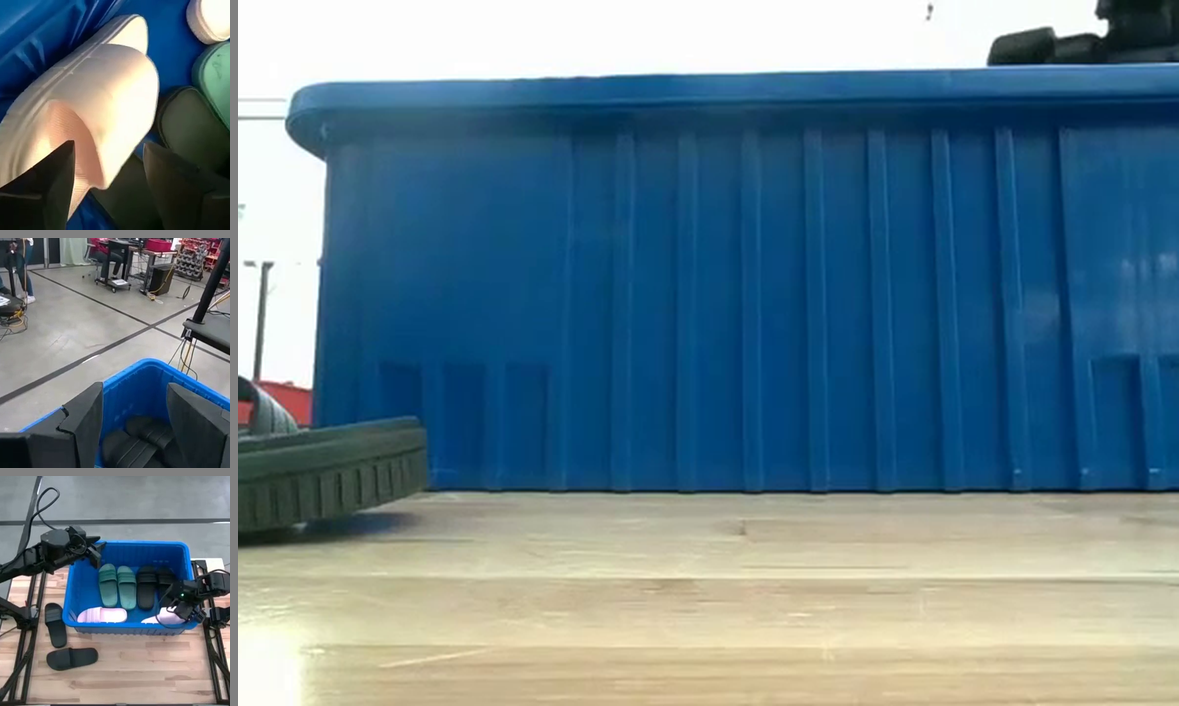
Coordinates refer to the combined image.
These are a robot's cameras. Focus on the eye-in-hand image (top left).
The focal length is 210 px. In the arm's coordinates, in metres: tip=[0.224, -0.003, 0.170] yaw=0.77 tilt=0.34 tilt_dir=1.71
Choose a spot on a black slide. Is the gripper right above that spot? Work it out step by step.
Black slide: pixel (198, 135)
Where the gripper would land: (78, 117)
Gap right in the image: about 0.165 m
Gap up in the image: about -0.026 m
Image right, in the arm's axes = (cos(yaw), sin(yaw)) = (cos(0.77), sin(0.77)) = (0.718, 0.696)
Image up, in the arm's axes = (-sin(yaw), cos(yaw)) = (-0.696, 0.718)
Move = gap right * image right + gap up * image up = 0.165 * (0.718, 0.696) + (-0.026) * (-0.696, 0.718) = (0.137, 0.096) m
New position = tip + move = (0.224, -0.003) + (0.137, 0.096) = (0.361, 0.093) m
Distance to move = sqrt(0.137^2 + 0.096^2) = 0.167 m
Lined up (within 0.02 m)? 0.167 >= 0.02, so no
